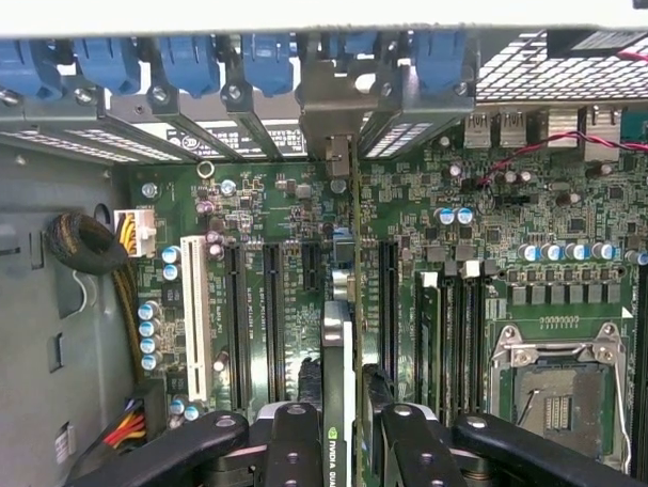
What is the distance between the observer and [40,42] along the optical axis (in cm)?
10.1

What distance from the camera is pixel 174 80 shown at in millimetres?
103

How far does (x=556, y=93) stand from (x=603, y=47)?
0.095 metres

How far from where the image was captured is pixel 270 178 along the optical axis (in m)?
0.223

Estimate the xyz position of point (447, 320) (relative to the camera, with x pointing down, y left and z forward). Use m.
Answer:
(0.042, -0.067, 0.229)

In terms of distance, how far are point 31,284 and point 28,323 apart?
14 mm

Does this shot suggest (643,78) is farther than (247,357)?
No

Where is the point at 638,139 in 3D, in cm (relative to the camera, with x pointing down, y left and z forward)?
(-5.5, -16.6, 22.1)

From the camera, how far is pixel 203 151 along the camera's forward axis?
0.193m

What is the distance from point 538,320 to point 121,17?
235mm

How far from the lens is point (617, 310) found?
23.1 cm

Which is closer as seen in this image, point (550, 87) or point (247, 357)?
point (550, 87)

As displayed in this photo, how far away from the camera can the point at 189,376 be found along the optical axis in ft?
0.715

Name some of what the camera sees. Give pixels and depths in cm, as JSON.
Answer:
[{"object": "processor socket", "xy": [556, 387], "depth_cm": 23.3}, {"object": "green motherboard", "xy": [481, 200], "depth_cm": 22.5}, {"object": "gpu", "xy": [340, 350], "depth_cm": 14.7}]

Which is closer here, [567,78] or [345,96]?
[345,96]

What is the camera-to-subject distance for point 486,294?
0.750ft

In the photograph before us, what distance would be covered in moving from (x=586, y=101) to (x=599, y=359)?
0.139m

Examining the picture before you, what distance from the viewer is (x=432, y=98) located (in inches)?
4.52
